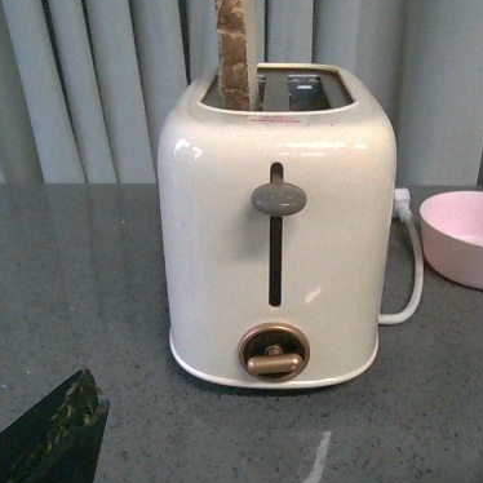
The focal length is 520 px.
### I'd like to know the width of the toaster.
In reality, the toaster is 0.118 m wide.

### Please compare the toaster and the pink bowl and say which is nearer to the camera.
Comparing the toaster and the pink bowl, the smaller distance from the camera belongs to the toaster.

